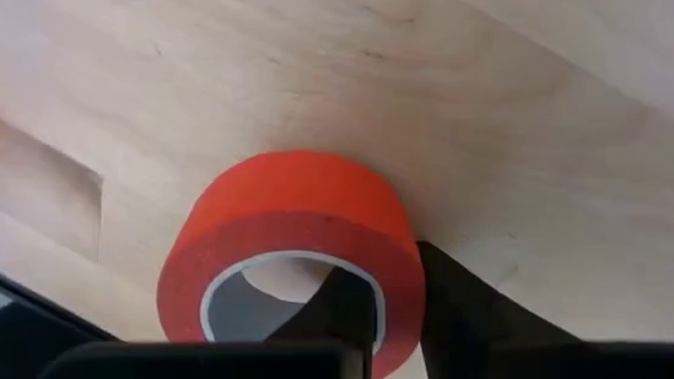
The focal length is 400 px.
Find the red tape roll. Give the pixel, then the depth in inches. [291, 244], 3.0 inches
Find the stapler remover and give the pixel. Stapler remover not visible
